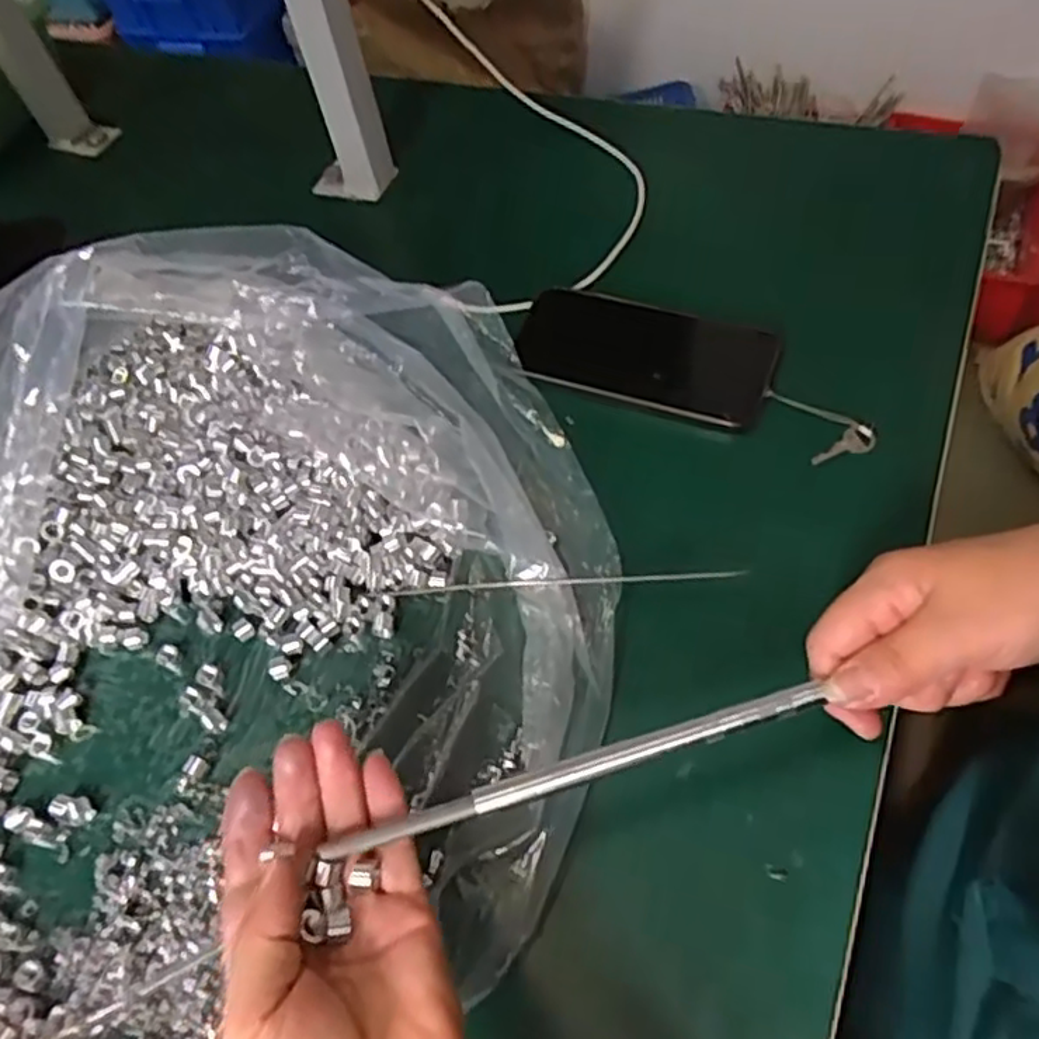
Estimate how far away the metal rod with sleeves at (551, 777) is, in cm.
32.4
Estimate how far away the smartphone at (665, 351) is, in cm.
50.2
